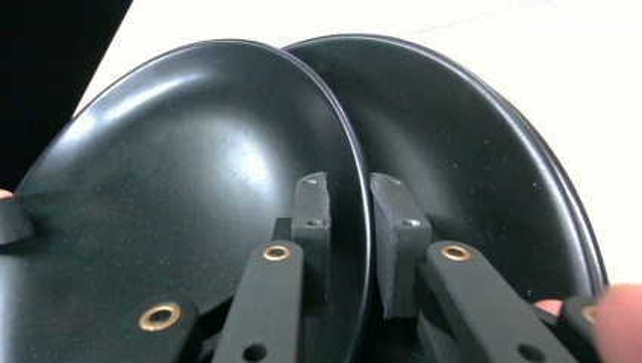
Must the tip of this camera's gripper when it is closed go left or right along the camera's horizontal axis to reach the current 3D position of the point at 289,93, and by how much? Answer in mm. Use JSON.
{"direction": "left", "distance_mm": 22}

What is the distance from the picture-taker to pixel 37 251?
0.175 meters

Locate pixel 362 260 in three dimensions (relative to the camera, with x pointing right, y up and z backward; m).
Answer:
(0.011, -0.021, -0.087)

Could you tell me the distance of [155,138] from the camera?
19.0 centimetres

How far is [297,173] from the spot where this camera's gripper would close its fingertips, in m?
0.035

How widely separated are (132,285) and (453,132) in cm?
16.5

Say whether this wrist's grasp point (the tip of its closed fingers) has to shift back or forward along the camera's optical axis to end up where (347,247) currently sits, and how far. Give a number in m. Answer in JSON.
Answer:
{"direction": "back", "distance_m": 0.018}

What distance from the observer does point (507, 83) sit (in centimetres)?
13.4

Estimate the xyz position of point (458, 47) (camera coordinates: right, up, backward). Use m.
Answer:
(0.064, 0.063, -0.153)

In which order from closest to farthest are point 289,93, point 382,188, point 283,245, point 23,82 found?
point 283,245
point 382,188
point 289,93
point 23,82

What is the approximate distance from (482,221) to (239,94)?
0.126m

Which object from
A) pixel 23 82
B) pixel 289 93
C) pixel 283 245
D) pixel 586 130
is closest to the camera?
pixel 283 245

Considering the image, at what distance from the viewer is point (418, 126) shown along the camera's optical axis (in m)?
0.133

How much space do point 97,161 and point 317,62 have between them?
5.57 inches

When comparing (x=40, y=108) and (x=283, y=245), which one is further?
(x=40, y=108)

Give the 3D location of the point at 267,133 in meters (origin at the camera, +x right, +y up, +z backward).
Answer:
(-0.026, 0.023, -0.159)

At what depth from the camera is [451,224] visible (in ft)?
0.380

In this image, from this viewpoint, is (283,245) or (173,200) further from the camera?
(173,200)

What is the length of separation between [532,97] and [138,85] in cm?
19.8

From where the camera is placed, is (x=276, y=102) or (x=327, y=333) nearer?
(x=327, y=333)

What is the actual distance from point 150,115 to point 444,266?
185mm

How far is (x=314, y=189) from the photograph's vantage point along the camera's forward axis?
9.1 centimetres

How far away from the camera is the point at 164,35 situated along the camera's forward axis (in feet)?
1.236

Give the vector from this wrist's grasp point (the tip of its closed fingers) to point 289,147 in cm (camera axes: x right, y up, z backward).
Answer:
(-2.2, 2.1, -3.3)

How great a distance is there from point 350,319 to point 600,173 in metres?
0.093

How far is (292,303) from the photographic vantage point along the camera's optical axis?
0.054 metres

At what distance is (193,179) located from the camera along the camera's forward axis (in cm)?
17.4
